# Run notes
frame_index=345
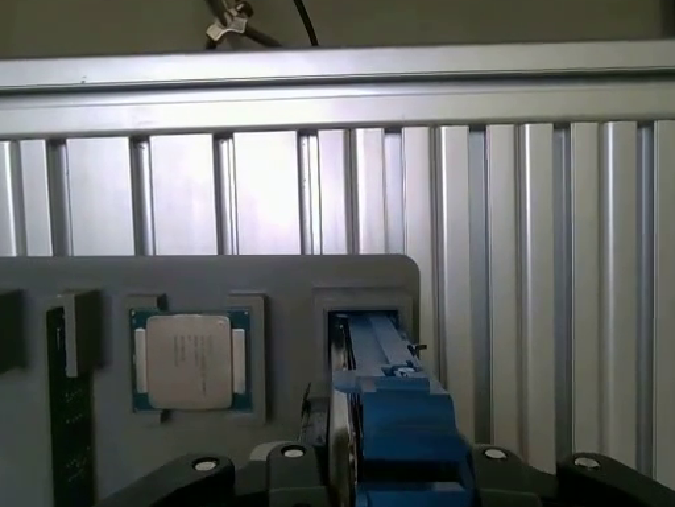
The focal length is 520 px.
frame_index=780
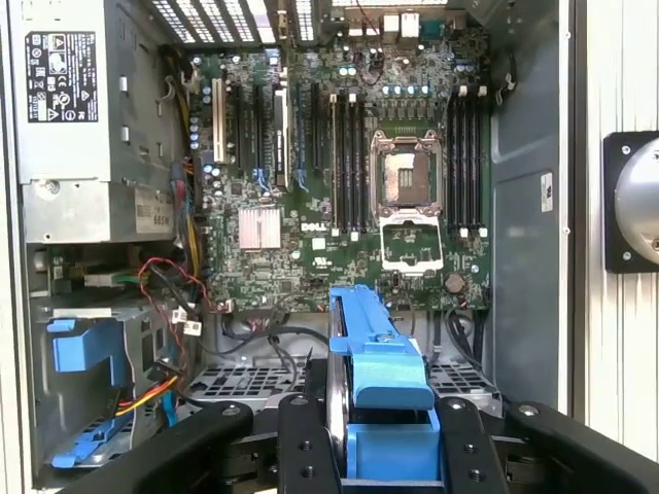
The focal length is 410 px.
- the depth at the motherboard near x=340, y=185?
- 17.2 inches.
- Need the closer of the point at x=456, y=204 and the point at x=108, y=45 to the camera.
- The point at x=108, y=45.
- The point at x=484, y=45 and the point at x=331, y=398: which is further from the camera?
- The point at x=484, y=45.
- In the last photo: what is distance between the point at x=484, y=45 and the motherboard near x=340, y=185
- 8.6 inches.
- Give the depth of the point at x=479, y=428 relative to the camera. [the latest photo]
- 3.8 inches.
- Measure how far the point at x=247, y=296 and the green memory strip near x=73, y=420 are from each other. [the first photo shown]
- 3.7 inches.
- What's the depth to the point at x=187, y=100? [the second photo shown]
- 17.0 inches.
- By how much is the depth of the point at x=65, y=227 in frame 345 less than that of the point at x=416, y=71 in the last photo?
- 7.5 inches.
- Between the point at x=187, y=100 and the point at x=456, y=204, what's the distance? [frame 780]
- 12.2 inches.
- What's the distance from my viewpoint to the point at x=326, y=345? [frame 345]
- 8.8 inches.
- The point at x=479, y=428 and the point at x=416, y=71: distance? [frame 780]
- 16.4 inches.
